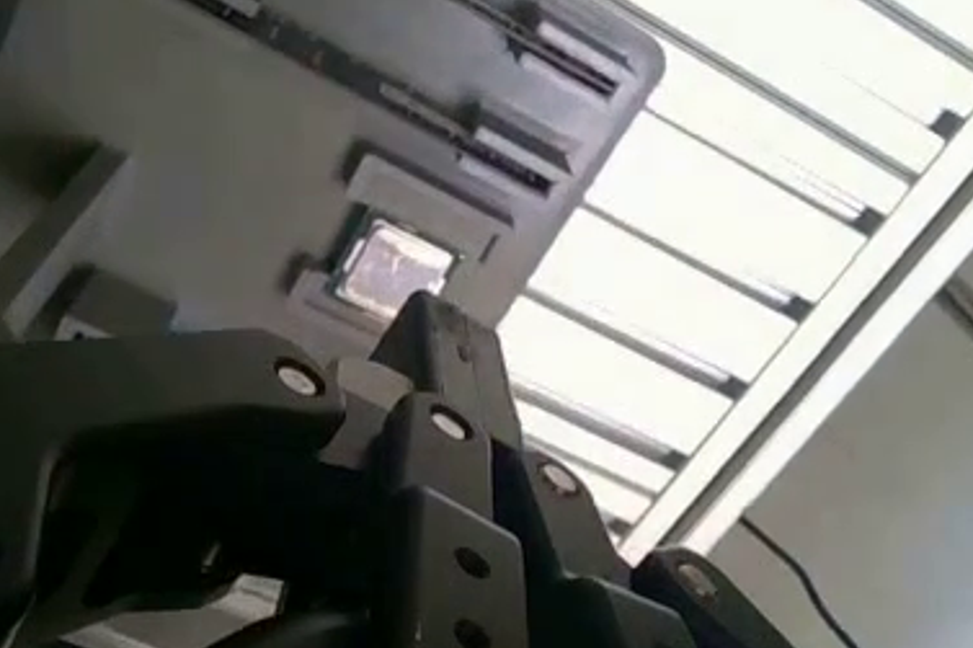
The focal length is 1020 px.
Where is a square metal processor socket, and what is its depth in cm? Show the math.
Location: (393, 264)
Endpoints: (371, 315), (413, 232)
Size in pixels = √((413 - 371)² + (315 - 232)²) = 93 px
True size ≈ 3.4 cm
Distance = focal length · true size / size in pixels = 1020 · 3.4 / 93 = 37.3 cm
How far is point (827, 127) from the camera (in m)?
0.344
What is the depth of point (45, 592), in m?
0.090
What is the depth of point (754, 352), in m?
0.389
